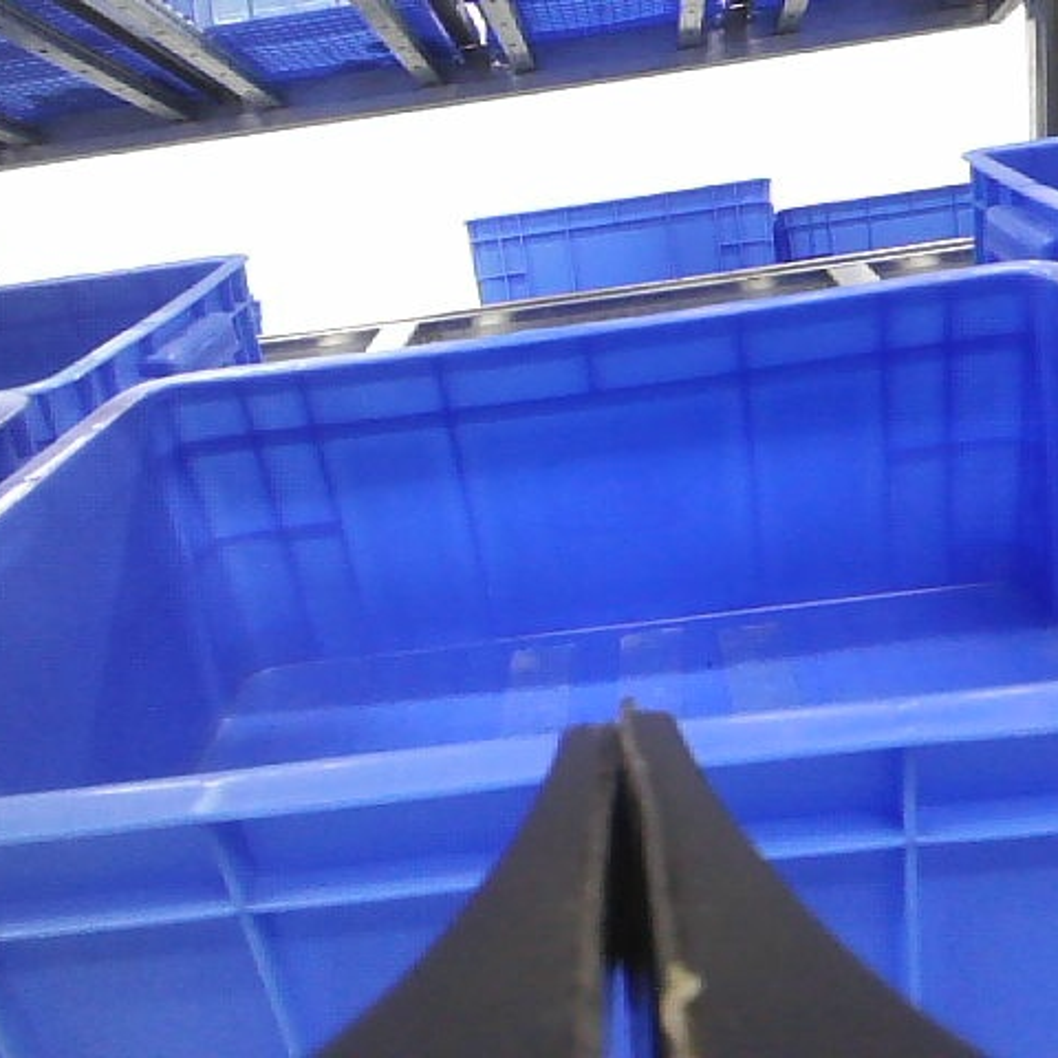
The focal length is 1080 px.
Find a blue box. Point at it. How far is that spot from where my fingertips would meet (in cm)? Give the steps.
Where the fingertips would meet: pixel (627, 801), depth ~ 11.7 cm
Blue box: pixel (706, 230), depth ~ 154.3 cm
Forward = object depth - fingertip depth = 154.3 - 11.7 = 142.6 cm
Right of the fingertips ~ 14.9 cm
Down from the fingertips ~ -42.0 cm
Total distance = sqrt(forward**2 + right**2 + down**2) = sqrt(142.6**2 + 14.9**2 + (-42.0)**2) = 149.4 cm
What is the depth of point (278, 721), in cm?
52.3
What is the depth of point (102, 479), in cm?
45.2
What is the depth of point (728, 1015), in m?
0.065
